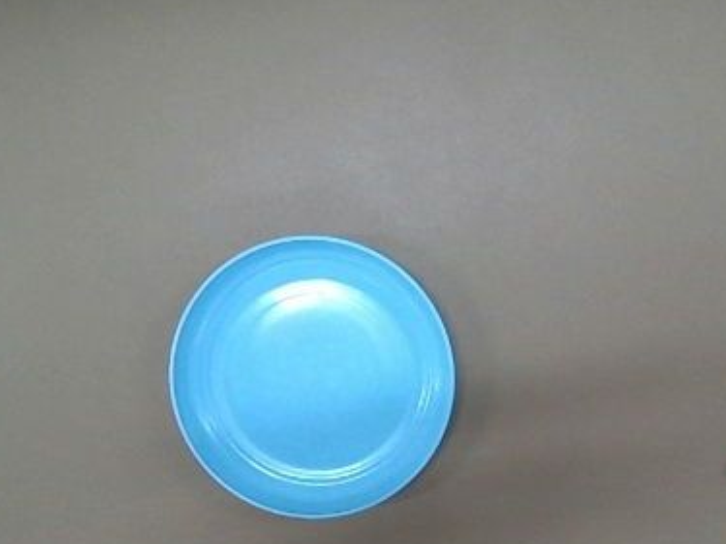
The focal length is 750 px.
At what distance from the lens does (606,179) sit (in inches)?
20.68

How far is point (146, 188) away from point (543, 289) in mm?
293

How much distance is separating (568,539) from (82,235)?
1.368 ft

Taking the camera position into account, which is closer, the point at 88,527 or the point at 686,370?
the point at 686,370

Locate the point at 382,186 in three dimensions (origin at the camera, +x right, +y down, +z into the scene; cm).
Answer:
(1.4, -6.0, 53.9)

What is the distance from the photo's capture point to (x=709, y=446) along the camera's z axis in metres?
0.520

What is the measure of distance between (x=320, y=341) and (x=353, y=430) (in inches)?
2.68

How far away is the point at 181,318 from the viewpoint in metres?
0.552

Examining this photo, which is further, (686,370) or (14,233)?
(14,233)

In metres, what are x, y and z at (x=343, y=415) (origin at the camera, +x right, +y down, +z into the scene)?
(-0.013, 0.103, 0.534)

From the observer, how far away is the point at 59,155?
22.00 inches

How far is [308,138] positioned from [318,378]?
6.70 inches

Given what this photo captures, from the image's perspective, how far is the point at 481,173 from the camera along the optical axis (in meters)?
0.533

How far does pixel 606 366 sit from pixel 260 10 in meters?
0.352

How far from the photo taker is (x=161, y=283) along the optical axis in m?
0.553

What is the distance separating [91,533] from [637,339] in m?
0.427

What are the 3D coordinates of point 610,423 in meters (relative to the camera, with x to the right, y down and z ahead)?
(0.180, 0.109, 0.526)

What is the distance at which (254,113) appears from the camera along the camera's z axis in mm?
546

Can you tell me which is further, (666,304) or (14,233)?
(14,233)

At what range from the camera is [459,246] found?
535 millimetres

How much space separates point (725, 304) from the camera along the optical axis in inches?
20.41
